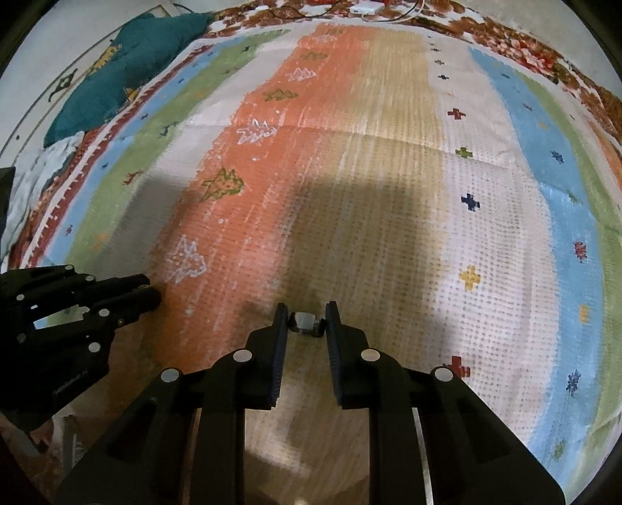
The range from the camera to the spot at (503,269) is 120 mm.
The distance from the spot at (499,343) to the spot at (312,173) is 175 mm.
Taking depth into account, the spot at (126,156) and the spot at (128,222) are 145 mm apart.
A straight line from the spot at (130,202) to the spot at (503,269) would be 332 mm long.
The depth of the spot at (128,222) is 184 mm.
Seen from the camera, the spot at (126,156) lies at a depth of 241 mm.
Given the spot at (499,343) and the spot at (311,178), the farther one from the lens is the spot at (311,178).
